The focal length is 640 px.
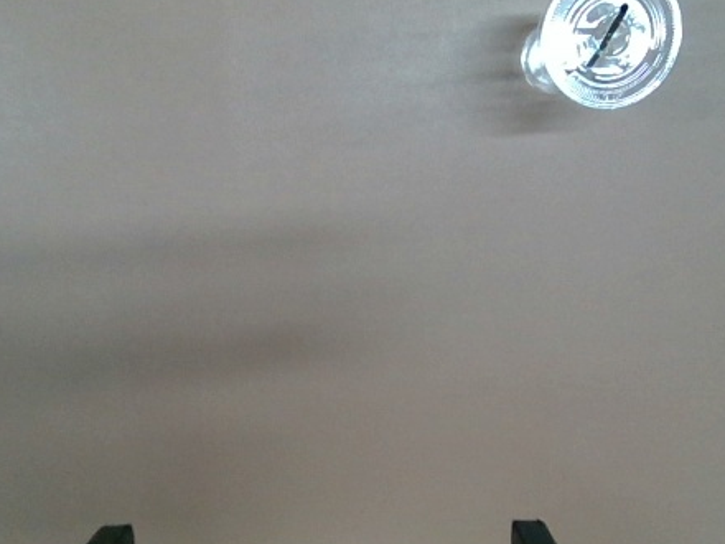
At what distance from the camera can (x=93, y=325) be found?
638 mm

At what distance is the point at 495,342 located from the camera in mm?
637

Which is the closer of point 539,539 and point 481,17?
point 539,539

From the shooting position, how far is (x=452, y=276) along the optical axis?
2.043 feet

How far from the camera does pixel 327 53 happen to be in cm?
58.0

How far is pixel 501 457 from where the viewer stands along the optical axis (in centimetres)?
66.4

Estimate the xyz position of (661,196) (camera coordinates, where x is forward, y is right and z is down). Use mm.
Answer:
(604, 284, -71)

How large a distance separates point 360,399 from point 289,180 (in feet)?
0.760

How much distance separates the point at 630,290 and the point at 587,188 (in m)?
0.112

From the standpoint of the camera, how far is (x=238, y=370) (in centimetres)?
64.6

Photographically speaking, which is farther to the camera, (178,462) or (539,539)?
(178,462)

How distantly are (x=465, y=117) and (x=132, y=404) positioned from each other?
0.439 metres

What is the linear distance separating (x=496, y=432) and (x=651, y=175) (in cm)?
29.6

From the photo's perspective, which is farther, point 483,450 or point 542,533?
point 483,450

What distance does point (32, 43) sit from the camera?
581 mm

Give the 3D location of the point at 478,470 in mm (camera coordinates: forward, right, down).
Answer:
(667, 123, 211)

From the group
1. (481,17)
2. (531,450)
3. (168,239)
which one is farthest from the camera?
(531,450)

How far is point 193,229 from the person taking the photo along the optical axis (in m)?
0.616

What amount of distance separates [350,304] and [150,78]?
278mm

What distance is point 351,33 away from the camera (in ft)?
1.889

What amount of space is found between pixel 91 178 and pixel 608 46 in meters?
0.461

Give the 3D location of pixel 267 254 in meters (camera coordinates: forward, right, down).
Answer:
(0.620, -0.092, -0.016)

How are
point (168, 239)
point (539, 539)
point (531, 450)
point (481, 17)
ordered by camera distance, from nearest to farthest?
point (539, 539) < point (481, 17) < point (168, 239) < point (531, 450)
